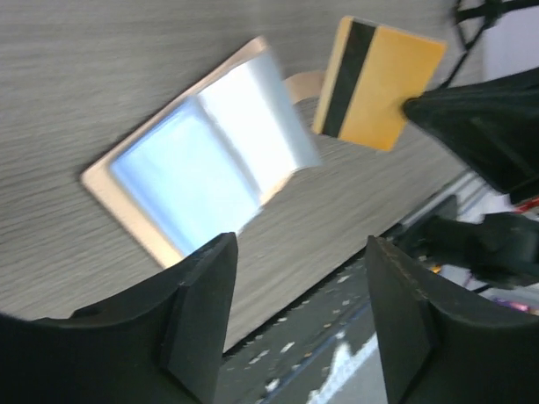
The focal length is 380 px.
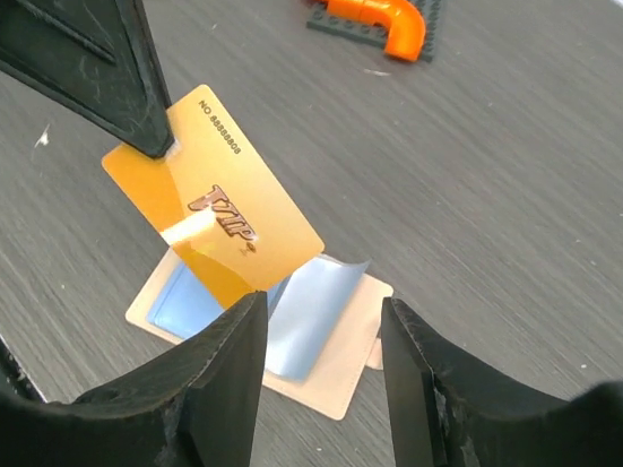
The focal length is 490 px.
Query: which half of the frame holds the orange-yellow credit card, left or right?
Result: left
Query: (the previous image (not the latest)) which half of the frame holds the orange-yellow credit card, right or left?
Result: right
